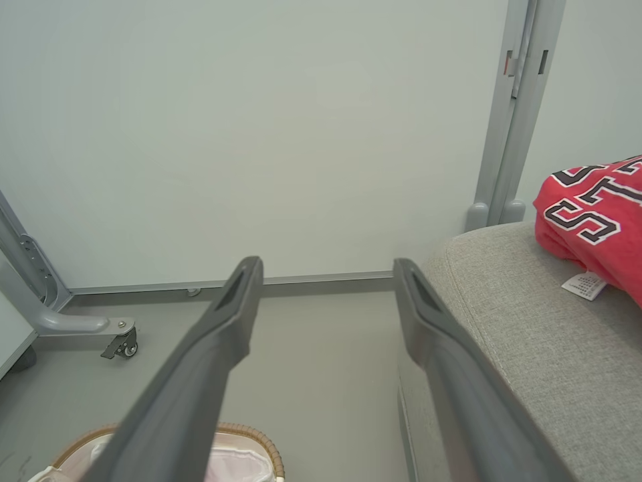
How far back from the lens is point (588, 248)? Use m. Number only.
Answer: 0.241
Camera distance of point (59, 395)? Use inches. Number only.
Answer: 24.9
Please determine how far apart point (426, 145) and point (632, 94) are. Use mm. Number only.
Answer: 345
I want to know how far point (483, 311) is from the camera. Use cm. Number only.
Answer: 29.4
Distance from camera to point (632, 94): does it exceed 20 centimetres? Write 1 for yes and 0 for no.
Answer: 1
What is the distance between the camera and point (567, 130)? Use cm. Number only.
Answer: 56.7
